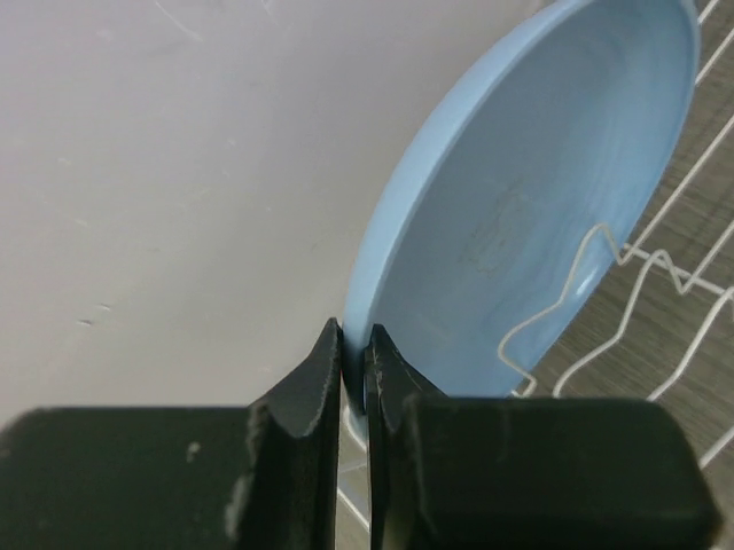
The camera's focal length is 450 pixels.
Tell me by how much the dish rack located at (671, 304) is farther from the camera than the light blue plate located at (539, 194). Roughly is fine.
9 centimeters.
camera to the surface at (649, 270) distance pls
Roughly is fine.
27 centimeters.
camera to the surface at (535, 104) distance pls
Roughly is fine.
14 centimeters.
Let me know the depth of the surface at (602, 352). Roughly is fine.
27 centimeters.
Compare the depth of the surface at (380, 101) and the surface at (458, 312); which is closer to the camera?
The surface at (458, 312).
camera to the surface at (77, 47) longer than camera to the surface at (703, 338)?
No.
how far is it the surface at (649, 270) to the surface at (380, 101)
Roughly is fine.
20 centimeters.
